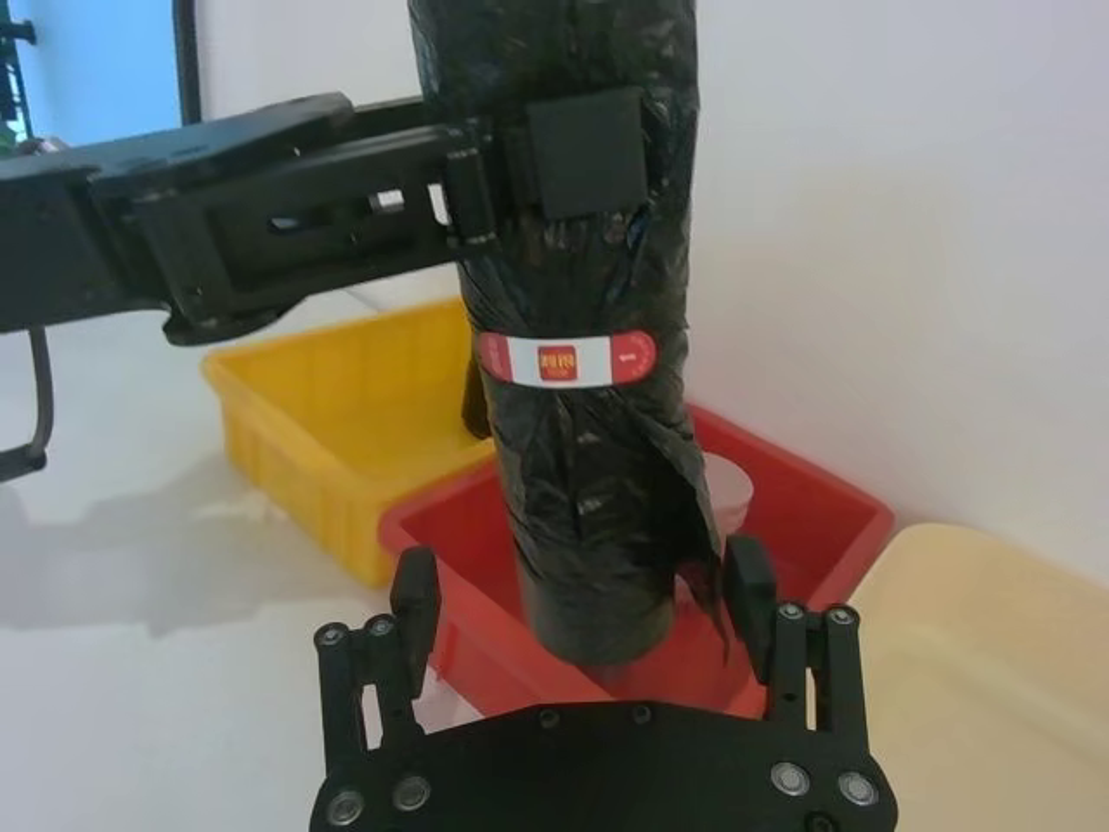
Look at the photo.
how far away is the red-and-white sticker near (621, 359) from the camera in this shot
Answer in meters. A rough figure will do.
about 0.13 m
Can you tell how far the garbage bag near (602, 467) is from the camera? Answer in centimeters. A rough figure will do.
about 14 cm
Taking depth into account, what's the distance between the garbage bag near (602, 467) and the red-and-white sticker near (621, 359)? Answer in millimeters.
about 25 mm
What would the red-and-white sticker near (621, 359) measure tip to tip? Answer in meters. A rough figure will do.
about 0.03 m
